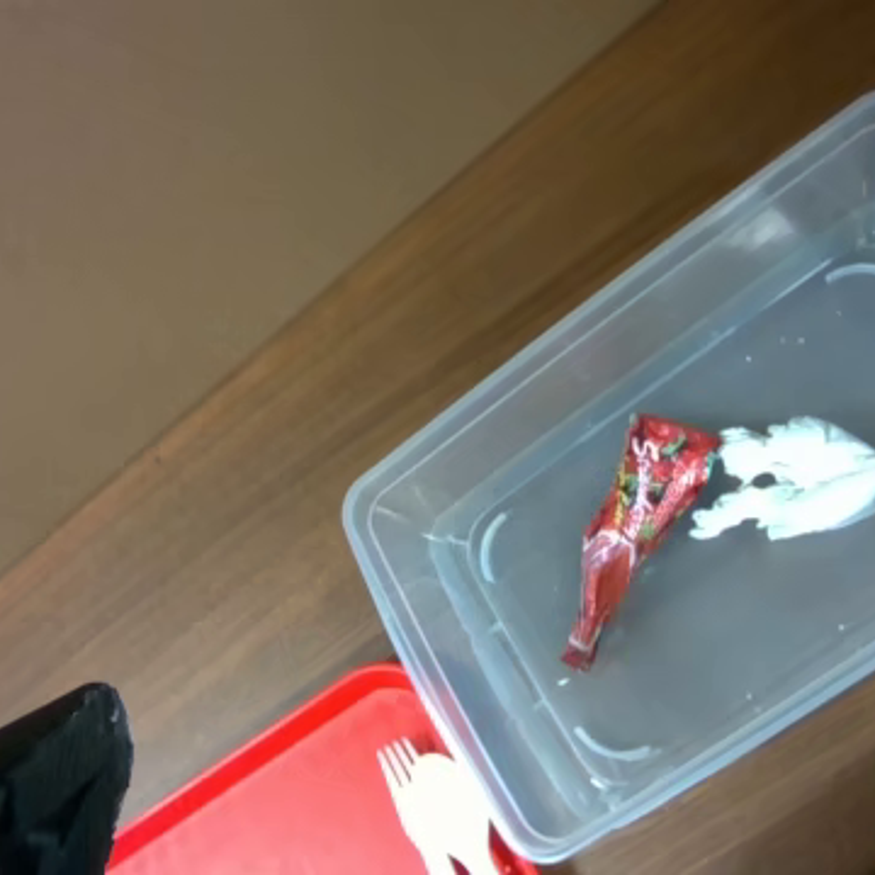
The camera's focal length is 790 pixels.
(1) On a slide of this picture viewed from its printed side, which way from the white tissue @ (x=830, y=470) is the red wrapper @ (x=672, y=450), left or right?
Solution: left
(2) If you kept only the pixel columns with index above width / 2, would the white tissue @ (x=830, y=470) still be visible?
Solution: yes
